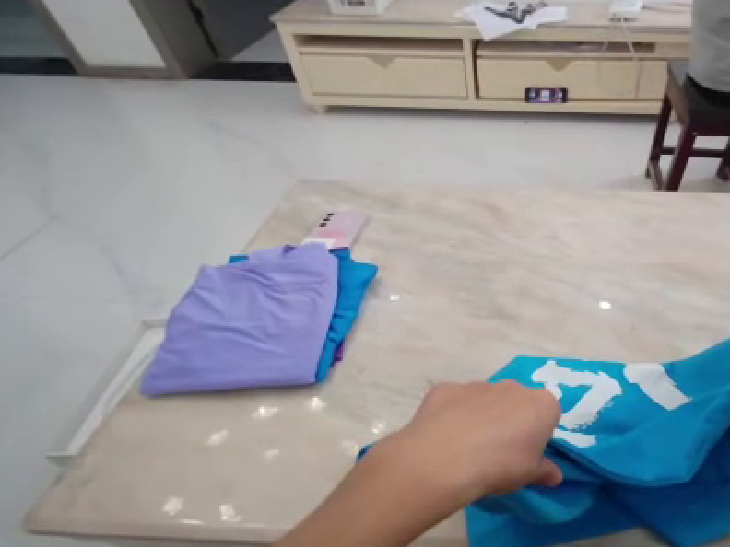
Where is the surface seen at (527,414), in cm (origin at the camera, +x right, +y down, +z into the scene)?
(9.0, 10.6, 31.4)

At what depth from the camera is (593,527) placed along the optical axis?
472mm

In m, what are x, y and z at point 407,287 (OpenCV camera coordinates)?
(0.060, 0.024, 0.784)

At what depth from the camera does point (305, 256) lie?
2.621ft

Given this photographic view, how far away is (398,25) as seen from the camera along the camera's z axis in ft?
6.316

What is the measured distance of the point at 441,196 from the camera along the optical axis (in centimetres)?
95.8

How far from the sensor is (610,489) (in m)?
0.477

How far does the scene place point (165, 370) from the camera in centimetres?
72.0

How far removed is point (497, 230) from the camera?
861mm

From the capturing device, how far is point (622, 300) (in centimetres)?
67.7

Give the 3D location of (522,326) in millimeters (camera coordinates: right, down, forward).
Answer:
(187, 86, 671)

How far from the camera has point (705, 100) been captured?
1.222 m
